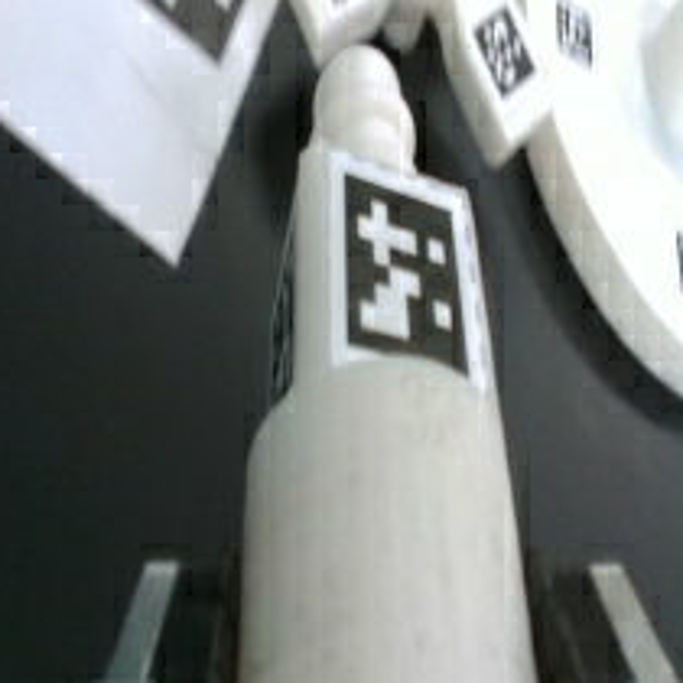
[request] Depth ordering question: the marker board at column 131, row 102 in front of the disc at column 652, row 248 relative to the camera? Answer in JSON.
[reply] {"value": true}
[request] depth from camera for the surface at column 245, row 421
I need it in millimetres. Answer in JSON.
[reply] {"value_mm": 178}
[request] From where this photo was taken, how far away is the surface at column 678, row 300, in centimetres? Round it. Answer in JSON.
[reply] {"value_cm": 23}
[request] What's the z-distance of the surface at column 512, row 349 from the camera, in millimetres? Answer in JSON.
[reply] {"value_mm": 212}
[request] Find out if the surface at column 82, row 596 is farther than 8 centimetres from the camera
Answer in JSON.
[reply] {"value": true}
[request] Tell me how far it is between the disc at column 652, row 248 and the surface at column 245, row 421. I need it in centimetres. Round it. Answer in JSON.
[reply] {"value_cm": 19}
